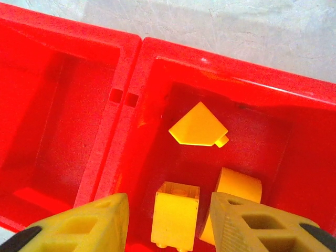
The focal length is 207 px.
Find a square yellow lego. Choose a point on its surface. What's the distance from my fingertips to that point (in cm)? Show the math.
Where the fingertips would meet: pixel (168, 204), depth ≈ 9.3 cm
Square yellow lego: pixel (175, 215), depth ≈ 14.8 cm
Ahead = object depth - fingertip depth = 14.8 - 9.3 = 5.5 cm
Right of the fingertips ≈ 0.6 cm
Down from the fingertips ≈ 2.9 cm
Total distance = √(ahead² + right² + down²) = √(5.5² + 0.6² + 2.9²) = 6.2 cm
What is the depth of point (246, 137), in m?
0.170
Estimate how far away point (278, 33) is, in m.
0.165
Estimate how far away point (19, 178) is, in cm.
19.9
